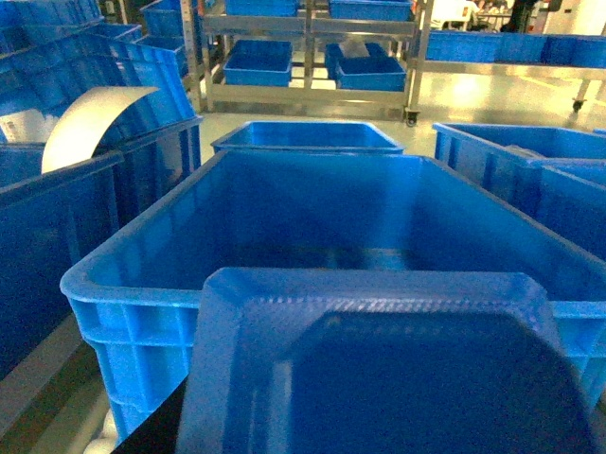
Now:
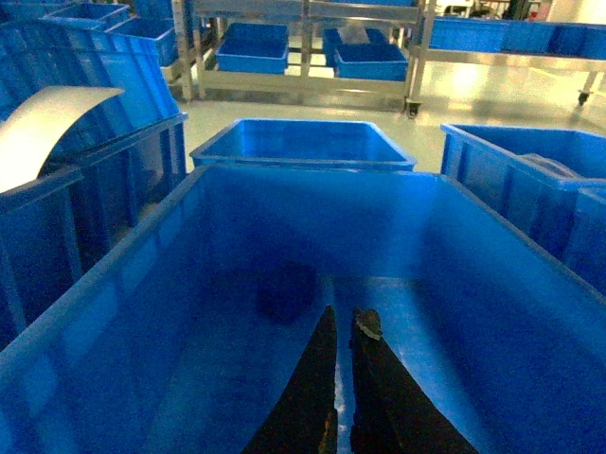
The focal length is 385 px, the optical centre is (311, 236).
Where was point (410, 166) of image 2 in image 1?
[400, 151]
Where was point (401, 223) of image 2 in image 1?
[392, 199]
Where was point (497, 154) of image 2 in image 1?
[479, 144]
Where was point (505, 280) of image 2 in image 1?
[472, 228]
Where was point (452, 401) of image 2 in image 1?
hidden
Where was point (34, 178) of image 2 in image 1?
[89, 157]
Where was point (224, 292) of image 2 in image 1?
[242, 259]
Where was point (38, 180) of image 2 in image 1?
[92, 159]
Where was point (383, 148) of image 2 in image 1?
[378, 140]
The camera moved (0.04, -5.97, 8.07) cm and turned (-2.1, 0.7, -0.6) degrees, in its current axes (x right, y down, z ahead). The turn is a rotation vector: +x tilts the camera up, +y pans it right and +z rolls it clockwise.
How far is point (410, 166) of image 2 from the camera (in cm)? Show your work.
In image 1: (400, 151)
Lens distortion: small
Corrected for the turn = (400, 151) rotated by (2.1, -0.7, 0.6) degrees = (397, 137)
Parallax in y = 137 − 166 = -29 px
Pixels from centre = 137 − 236 = -99 px
Depth = (focal length × move down − pixels from centre × move ahead) ÷ parallax = (385 × (-5.97) − (-99) × 8.07) ÷ (-29) = (-2298.45 − (-798.93)) ÷ (-29) = -1499.52 ÷ (-29) = 51.7 cm
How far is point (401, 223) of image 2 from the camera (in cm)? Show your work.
In image 1: (392, 199)
Lens distortion: small
Corrected for the turn = (392, 199) rotated by (2.1, -0.7, 0.6) degrees = (388, 186)
Parallax in y = 186 − 223 = -37 px
Pixels from centre = 186 − 236 = -50 px
Depth = (focal length × move down − pixels from centre × move ahead) ÷ parallax = (385 × (-5.97) − (-50) × 8.07) ÷ (-37) = (-2298.45 − (-403.5)) ÷ (-37) = -1894.95 ÷ (-37) = 51.2 cm
